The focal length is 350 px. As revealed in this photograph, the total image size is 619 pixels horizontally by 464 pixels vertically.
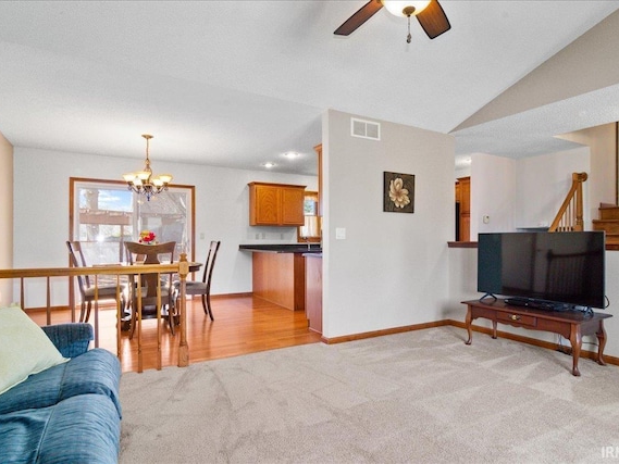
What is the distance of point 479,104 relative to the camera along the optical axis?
4.09 meters

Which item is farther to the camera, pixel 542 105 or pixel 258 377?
pixel 542 105

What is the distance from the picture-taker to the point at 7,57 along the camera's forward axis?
104 inches

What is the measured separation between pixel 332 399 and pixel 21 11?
334cm

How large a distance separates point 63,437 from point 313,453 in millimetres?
1156

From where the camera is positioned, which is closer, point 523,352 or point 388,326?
point 523,352

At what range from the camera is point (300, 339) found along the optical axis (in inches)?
153

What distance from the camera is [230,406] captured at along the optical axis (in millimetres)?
2300

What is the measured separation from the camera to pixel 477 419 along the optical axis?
7.16 ft

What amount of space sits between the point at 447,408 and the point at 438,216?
275 cm

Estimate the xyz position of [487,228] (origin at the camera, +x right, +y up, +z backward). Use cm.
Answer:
(291, 5, -587)

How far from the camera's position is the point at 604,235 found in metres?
3.06

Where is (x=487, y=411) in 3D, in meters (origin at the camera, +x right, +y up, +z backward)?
(1.14, -1.15, -2.30)

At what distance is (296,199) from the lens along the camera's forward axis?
23.0ft

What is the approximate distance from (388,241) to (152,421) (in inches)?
118

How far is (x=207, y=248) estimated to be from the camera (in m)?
6.45

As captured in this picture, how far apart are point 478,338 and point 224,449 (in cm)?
318

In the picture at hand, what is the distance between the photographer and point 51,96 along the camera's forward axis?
330 cm

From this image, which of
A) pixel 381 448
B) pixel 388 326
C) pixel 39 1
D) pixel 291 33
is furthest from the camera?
pixel 388 326

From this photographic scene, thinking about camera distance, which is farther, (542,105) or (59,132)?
(59,132)

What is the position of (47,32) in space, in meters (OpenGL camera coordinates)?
(-1.85, 1.41, -2.44)

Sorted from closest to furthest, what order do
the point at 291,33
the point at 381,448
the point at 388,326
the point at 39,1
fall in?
the point at 381,448 < the point at 39,1 < the point at 291,33 < the point at 388,326

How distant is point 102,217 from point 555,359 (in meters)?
6.33
